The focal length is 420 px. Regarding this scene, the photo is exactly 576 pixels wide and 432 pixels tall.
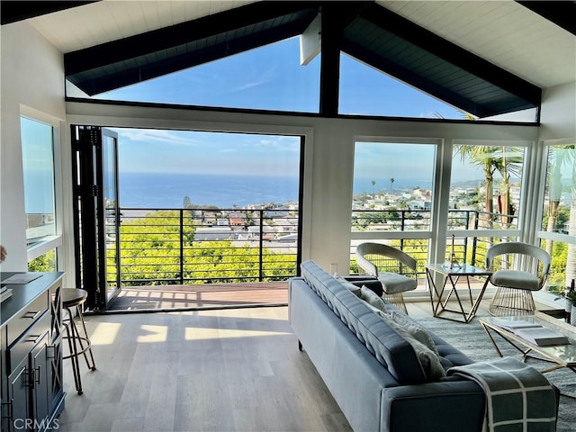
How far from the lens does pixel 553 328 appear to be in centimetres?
344

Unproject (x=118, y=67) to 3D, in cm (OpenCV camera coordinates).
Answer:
(-171, -149, 423)

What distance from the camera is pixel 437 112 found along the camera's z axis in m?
5.06

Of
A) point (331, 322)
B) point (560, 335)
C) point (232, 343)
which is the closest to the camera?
point (331, 322)

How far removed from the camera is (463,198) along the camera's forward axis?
528 cm

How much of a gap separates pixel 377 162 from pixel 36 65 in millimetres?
3560

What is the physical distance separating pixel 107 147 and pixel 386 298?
3500 millimetres

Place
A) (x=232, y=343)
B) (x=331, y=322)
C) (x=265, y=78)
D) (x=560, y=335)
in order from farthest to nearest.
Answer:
(x=265, y=78), (x=232, y=343), (x=560, y=335), (x=331, y=322)

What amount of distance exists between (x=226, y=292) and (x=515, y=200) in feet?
12.9

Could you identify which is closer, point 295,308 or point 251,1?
point 295,308

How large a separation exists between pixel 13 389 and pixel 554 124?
228 inches

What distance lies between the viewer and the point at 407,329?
2.31 metres

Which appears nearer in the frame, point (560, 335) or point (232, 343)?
point (560, 335)

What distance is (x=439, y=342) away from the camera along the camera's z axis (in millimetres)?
2646

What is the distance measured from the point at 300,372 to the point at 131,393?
1201 millimetres

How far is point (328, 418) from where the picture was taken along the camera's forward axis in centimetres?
258

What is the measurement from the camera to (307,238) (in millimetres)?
4852

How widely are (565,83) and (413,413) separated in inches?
186

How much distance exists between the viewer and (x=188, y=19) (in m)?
4.20

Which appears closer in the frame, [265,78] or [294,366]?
[294,366]

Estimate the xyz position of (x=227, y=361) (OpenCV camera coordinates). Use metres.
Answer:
(-0.49, 1.16, 3.35)

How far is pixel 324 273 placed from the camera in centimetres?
311

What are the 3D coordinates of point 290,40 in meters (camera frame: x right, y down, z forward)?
(0.03, -1.97, 4.71)
